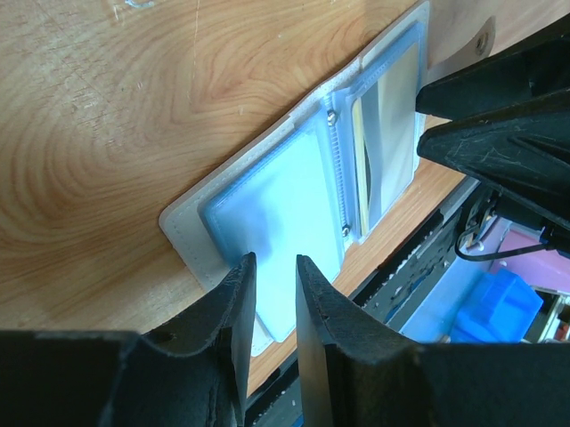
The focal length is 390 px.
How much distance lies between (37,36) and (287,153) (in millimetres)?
84

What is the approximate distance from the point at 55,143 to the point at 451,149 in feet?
0.493

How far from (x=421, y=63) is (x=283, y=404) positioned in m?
0.226

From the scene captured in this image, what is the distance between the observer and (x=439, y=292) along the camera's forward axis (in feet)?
1.672

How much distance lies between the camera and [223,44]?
0.109 m

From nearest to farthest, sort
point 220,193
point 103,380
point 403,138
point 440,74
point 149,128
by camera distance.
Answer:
point 103,380
point 149,128
point 220,193
point 403,138
point 440,74

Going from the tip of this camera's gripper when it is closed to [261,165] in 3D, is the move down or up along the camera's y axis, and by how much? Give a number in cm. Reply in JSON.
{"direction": "up", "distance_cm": 3.5}

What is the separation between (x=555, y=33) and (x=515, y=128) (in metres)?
0.052

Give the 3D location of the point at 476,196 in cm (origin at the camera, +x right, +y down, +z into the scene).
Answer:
(20.8, -1.9, 42.0)

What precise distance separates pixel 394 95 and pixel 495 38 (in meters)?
0.157

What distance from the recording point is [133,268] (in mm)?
117

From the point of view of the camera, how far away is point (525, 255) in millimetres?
783

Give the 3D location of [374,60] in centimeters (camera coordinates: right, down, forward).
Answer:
(3.7, -6.4, 16.2)

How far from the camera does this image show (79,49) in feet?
0.270

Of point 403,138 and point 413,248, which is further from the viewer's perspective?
point 413,248

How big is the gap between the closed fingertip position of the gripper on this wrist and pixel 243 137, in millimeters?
50

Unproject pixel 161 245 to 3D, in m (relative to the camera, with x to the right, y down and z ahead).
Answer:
(-0.039, 0.010, 0.122)

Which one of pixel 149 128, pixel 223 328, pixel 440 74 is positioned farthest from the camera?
pixel 440 74

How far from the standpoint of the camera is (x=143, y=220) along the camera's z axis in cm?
11.3

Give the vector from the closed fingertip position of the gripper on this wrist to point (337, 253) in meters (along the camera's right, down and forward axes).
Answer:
(0.031, 0.002, 0.053)

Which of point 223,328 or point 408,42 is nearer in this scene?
point 223,328

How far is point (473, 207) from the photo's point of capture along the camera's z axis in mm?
422

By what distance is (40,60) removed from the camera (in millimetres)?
78

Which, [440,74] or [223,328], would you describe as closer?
[223,328]

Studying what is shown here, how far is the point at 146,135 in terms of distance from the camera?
0.336ft

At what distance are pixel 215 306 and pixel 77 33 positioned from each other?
6.8cm

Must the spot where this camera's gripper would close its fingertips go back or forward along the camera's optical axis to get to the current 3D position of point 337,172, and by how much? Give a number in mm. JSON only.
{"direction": "forward", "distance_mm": 22}
